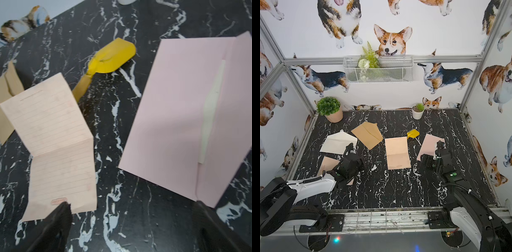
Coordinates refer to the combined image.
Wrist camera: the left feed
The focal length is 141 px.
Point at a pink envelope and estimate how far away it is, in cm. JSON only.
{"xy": [186, 113], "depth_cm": 19.8}
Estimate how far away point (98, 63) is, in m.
0.251
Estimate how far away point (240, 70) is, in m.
0.189
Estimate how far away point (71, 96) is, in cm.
22.0
